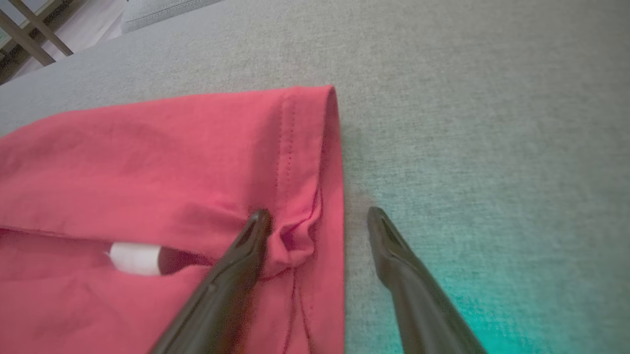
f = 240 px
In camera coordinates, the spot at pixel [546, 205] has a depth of 85 mm.
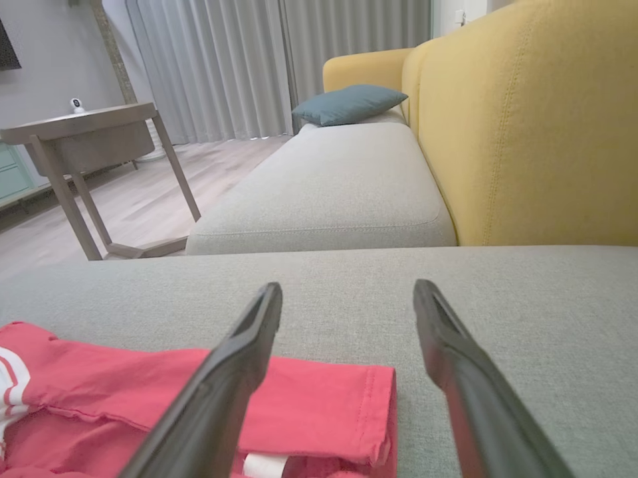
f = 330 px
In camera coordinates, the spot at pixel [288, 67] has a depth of 3549 mm.
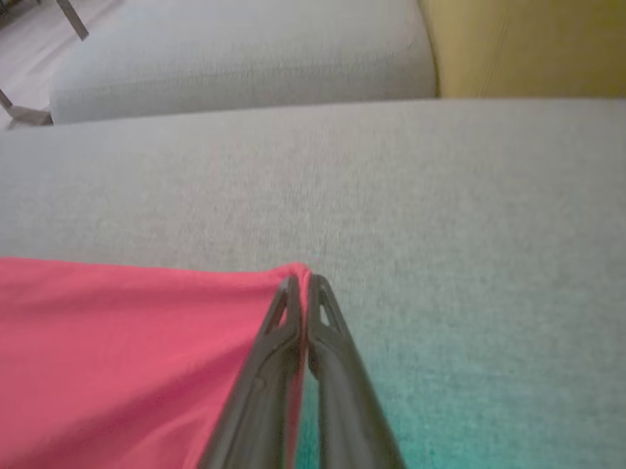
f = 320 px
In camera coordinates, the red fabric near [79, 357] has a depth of 122 mm.
